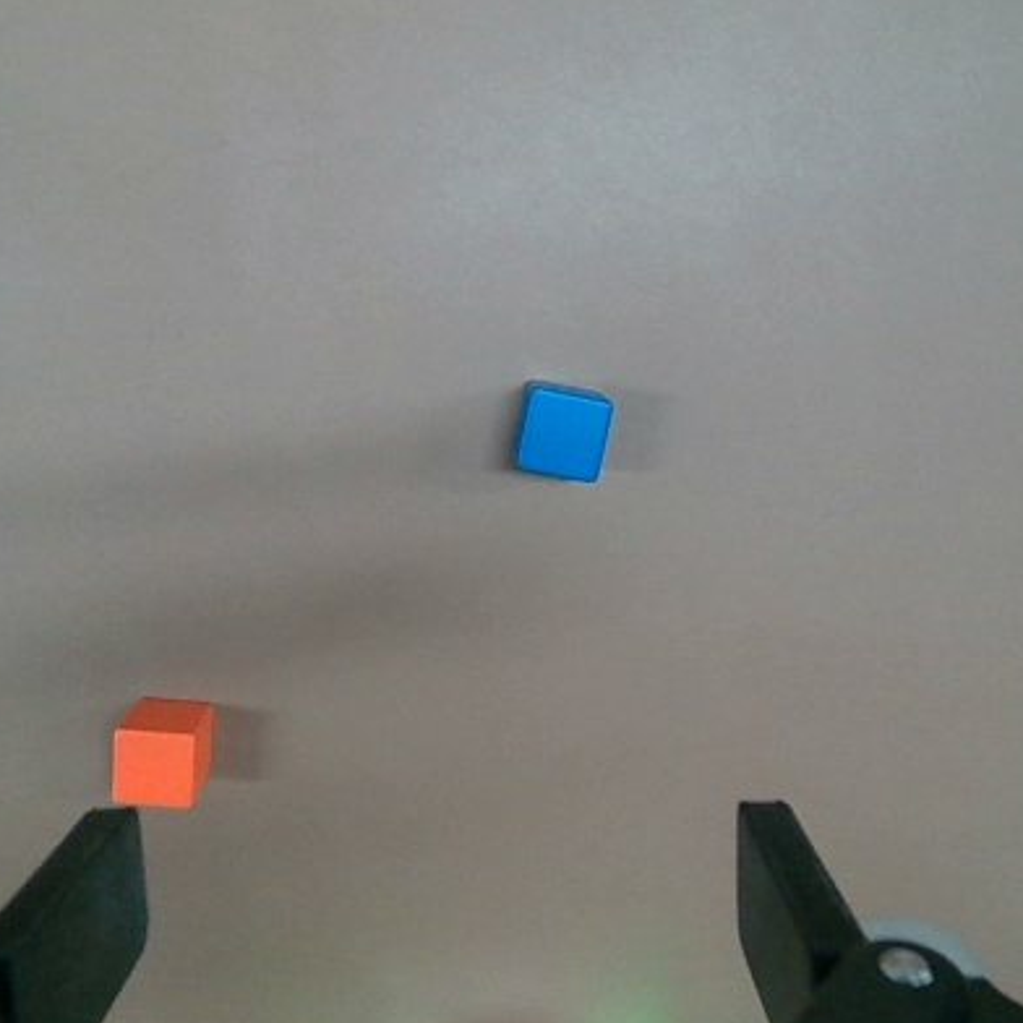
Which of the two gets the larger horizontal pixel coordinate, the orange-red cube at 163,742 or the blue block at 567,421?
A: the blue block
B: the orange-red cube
A
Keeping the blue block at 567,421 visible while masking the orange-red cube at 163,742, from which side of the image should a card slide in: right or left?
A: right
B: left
B
